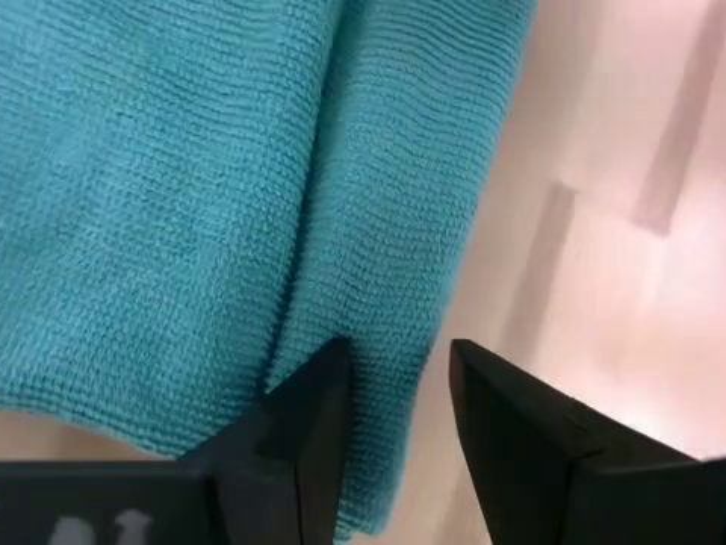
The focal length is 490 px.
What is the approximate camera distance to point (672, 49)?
136 millimetres

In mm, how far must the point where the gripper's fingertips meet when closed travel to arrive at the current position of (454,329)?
18

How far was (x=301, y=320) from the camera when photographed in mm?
106

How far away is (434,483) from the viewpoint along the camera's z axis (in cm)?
11.8

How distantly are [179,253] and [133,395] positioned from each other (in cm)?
3.0

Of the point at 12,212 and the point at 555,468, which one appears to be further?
the point at 12,212

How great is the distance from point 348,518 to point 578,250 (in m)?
0.087

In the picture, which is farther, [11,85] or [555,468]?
[11,85]

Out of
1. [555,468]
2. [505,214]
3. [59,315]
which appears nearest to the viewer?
[555,468]

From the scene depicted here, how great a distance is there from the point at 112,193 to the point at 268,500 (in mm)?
80

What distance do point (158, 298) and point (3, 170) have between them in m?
0.039

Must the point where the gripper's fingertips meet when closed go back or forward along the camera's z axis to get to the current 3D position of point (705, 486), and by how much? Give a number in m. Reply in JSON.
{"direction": "back", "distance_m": 0.071}

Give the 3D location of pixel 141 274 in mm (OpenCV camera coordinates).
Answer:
(-46, 1, 101)

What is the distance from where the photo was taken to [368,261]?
0.106 metres

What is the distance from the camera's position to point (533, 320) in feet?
0.410

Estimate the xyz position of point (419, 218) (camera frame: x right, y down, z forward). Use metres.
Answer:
(0.012, -0.012, 0.108)

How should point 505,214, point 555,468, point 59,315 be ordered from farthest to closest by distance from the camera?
1. point 505,214
2. point 59,315
3. point 555,468

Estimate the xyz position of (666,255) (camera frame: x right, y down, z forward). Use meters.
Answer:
(0.086, -0.005, 0.140)

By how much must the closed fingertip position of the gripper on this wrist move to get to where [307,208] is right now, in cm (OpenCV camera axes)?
(-2.0, -3.5, 0.2)

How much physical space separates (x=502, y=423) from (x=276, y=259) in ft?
0.189

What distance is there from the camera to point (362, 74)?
111 millimetres

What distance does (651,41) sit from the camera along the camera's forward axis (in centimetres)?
13.3

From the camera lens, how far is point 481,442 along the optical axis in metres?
0.086

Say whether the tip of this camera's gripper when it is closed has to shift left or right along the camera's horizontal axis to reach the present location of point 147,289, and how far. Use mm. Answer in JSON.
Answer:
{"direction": "left", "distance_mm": 52}

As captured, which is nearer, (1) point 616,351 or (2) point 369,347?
(2) point 369,347

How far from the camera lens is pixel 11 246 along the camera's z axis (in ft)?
0.309
